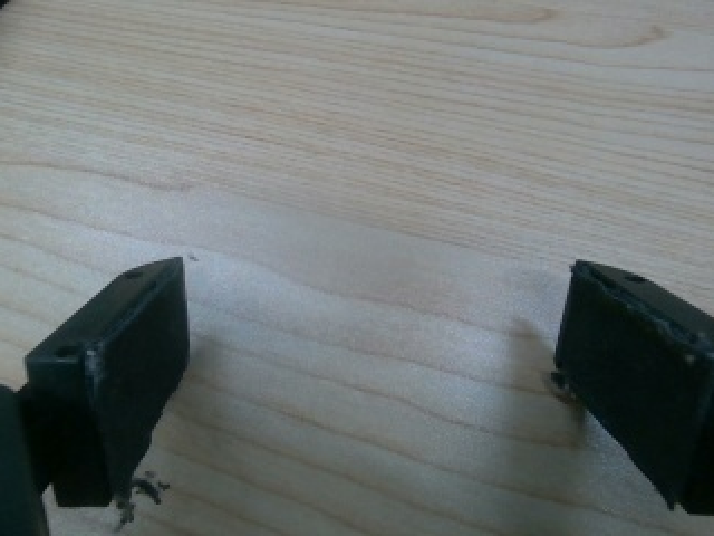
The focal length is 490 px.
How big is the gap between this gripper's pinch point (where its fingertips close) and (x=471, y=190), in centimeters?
4.1

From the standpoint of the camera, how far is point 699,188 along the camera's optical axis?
0.132 metres

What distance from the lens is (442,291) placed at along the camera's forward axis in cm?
11.3

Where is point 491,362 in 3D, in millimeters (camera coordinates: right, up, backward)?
(29, -20, -106)

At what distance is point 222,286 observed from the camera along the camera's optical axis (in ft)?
0.361

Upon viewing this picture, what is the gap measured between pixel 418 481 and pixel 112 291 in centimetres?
6.5

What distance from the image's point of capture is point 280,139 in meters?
0.132

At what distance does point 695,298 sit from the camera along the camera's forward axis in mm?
117

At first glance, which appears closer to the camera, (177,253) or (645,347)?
(645,347)

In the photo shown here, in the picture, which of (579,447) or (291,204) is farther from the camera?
(291,204)

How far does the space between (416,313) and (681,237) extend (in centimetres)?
7.1

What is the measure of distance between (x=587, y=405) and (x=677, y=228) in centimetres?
6.0

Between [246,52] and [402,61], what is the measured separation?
4.8 cm

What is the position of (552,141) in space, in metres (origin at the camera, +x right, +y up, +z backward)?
(0.053, 0.035, -0.137)

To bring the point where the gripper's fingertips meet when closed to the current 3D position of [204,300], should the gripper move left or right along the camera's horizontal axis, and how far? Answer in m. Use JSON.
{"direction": "left", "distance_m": 0.036}

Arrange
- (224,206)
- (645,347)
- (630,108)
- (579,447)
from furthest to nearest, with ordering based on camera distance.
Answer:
(630,108) → (224,206) → (579,447) → (645,347)

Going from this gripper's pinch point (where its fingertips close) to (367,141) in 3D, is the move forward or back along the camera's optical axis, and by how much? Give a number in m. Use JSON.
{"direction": "forward", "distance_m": 0.020}

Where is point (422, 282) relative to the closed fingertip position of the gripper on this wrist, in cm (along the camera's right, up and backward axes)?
(1.4, 0.3, -0.1)

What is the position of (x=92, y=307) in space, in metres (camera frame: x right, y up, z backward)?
(-0.039, -0.006, -0.069)

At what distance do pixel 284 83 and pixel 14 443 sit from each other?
0.388 ft

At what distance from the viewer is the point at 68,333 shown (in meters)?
0.062

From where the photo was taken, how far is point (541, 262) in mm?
118

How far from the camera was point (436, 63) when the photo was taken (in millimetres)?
149

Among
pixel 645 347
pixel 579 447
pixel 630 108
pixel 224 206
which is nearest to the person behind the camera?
pixel 645 347

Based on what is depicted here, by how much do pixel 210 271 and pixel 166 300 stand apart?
0.032 meters

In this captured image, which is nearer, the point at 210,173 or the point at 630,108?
the point at 210,173

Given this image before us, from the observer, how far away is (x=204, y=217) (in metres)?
0.118
